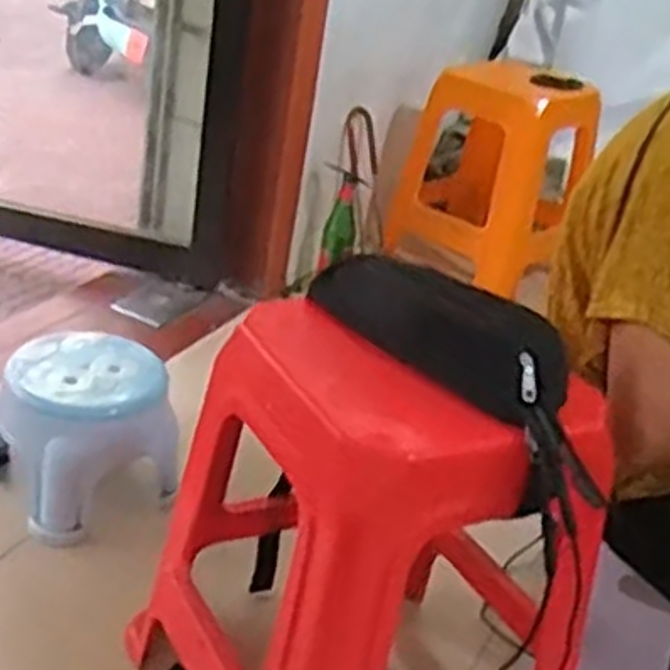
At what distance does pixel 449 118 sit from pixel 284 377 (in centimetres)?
177.2

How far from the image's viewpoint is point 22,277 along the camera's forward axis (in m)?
1.98

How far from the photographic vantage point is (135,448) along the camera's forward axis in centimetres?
135.8

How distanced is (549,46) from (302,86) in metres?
0.93

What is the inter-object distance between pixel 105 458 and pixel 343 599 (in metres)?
0.57

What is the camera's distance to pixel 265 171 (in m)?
1.95

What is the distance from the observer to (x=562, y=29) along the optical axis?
2594 millimetres

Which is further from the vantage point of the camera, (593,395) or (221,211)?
(221,211)

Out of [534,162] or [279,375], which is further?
[534,162]

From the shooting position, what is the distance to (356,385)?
90.8 centimetres

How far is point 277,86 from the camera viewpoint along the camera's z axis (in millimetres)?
1878

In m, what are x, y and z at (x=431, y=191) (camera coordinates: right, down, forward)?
(0.227, -0.348, 2.477)

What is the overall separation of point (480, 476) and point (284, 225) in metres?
1.21

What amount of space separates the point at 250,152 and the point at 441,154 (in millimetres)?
784

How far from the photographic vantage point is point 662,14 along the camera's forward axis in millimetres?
2616

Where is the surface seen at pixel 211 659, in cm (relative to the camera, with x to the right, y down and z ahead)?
(-12.6, 32.6, 100.9)

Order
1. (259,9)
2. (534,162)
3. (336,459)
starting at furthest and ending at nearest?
(534,162) > (259,9) > (336,459)

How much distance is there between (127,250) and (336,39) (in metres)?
0.71

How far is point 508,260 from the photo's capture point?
218.8 cm

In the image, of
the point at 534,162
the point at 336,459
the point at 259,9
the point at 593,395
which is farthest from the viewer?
the point at 534,162

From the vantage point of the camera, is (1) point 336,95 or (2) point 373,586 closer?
(2) point 373,586

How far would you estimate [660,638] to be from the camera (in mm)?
1143

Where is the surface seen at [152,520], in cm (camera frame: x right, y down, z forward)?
(-25.0, 25.3, 135.4)
